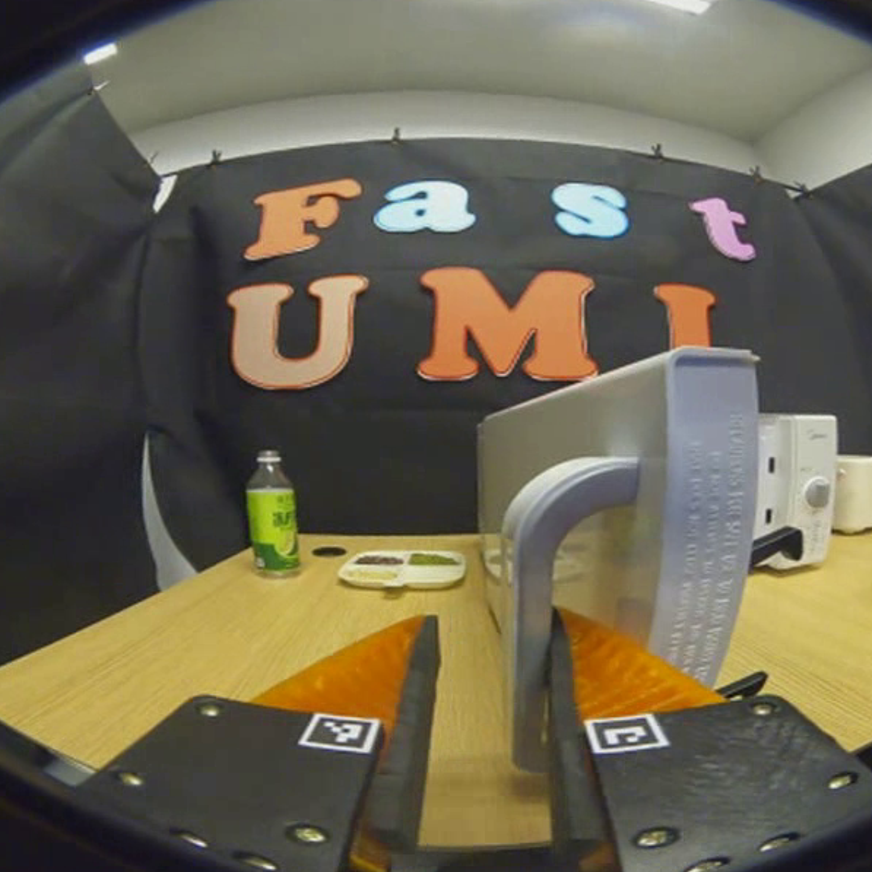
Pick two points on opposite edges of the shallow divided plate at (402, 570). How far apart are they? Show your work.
Physical size ≈ 17.3 cm
Edges: (339, 569), (466, 569)
Size in the image = 466 - 339 = 127 px
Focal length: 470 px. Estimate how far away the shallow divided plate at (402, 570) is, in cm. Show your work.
Depth = focal length * physical size / size in the image = 470 * 17.3 / 127 = 64.0 cm
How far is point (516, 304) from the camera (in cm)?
92.0
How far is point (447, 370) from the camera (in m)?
0.93
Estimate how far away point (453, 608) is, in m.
0.49
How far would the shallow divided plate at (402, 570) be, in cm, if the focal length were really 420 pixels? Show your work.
Depth = focal length * physical size / size in the image = 420 * 17.3 / 127 = 57.2 cm
